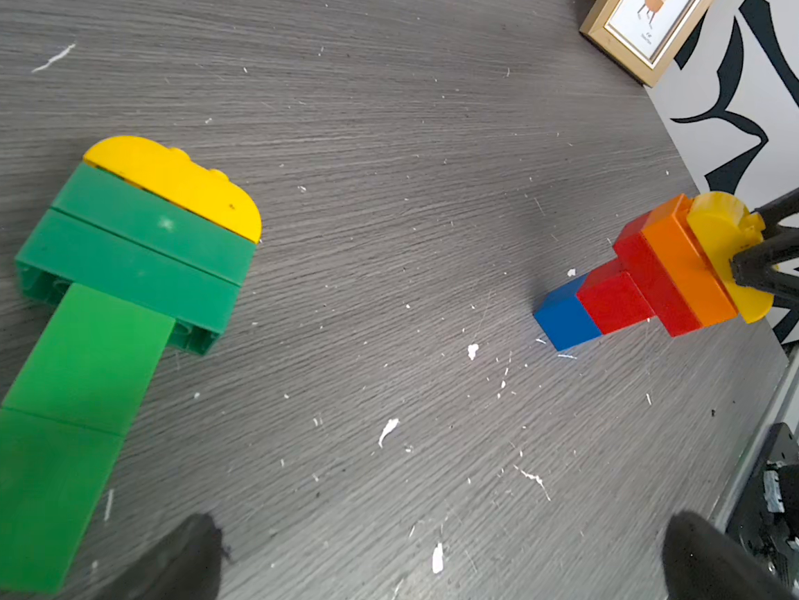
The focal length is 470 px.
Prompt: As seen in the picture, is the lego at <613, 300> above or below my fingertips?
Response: Above

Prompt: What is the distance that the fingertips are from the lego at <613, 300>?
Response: 8.7 in

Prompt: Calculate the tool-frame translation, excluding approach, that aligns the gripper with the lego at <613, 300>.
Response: Right by 4.3 in, down by 2.0 in

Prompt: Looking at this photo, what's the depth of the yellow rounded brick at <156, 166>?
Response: 6.8 in

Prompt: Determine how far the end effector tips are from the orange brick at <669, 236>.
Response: 8.2 in

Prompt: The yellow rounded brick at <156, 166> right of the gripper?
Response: No

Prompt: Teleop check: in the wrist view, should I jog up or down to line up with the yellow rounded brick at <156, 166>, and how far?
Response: Up by 1.8 in

